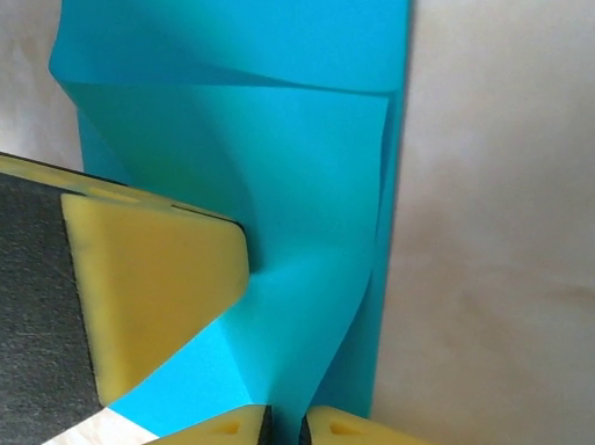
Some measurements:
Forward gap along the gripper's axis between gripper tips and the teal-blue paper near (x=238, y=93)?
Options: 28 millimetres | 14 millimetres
28 millimetres

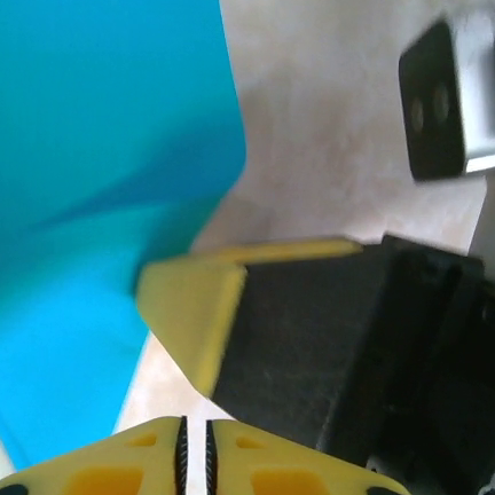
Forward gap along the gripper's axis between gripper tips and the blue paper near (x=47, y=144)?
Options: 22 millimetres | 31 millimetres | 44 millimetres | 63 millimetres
44 millimetres

